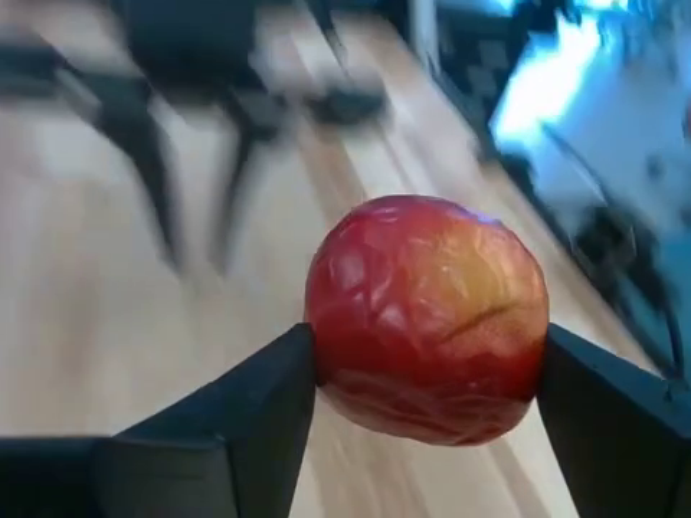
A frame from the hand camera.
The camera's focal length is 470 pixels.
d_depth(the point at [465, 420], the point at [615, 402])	1.0 inches
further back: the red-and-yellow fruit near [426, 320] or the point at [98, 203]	the point at [98, 203]
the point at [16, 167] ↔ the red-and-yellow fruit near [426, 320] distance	12.5 inches
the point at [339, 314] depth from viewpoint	3.8 inches
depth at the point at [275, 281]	11.2 inches
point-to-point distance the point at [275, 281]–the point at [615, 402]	9.1 inches
